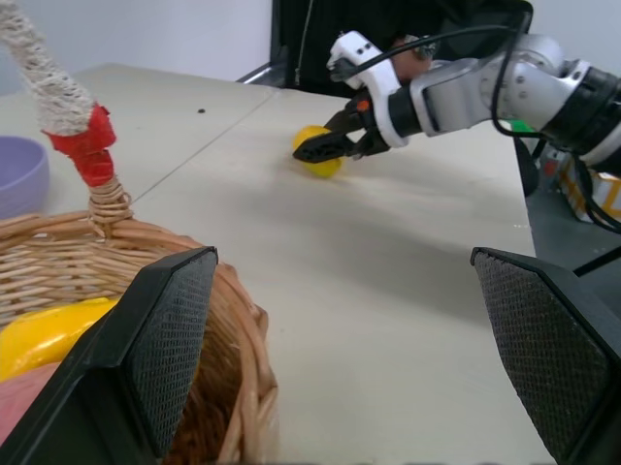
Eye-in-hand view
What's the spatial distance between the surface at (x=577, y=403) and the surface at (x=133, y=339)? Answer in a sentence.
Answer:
It's about 74 millimetres.
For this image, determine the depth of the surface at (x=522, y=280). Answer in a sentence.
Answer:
It's about 81 millimetres away.
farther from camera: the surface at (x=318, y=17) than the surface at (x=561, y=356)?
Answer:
yes
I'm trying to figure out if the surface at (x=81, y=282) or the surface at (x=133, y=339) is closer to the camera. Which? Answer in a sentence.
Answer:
The surface at (x=133, y=339) is closer to the camera.
